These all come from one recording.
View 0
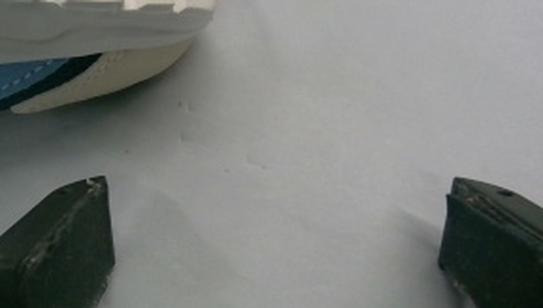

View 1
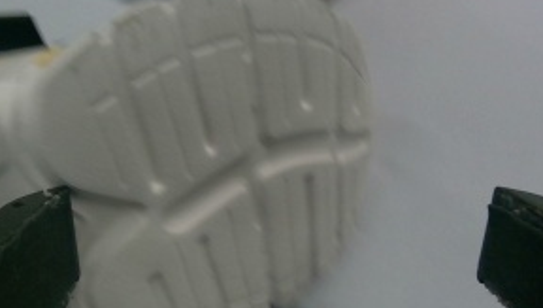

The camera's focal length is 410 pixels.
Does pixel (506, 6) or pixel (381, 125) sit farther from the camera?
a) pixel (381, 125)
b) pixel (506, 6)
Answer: b
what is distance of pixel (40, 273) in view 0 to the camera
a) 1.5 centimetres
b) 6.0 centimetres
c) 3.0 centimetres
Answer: b
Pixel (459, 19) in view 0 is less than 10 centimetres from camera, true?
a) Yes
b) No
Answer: b
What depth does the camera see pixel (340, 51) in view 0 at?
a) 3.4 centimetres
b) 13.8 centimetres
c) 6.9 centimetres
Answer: b
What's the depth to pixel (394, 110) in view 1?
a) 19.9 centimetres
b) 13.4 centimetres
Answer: a
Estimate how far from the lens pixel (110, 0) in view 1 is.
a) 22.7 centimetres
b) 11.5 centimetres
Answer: a
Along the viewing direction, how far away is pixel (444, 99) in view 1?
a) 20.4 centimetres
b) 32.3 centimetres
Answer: a
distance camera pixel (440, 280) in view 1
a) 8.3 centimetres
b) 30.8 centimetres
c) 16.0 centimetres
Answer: c
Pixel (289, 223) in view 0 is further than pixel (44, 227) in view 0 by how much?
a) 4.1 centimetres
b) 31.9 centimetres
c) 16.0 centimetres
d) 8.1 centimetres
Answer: a
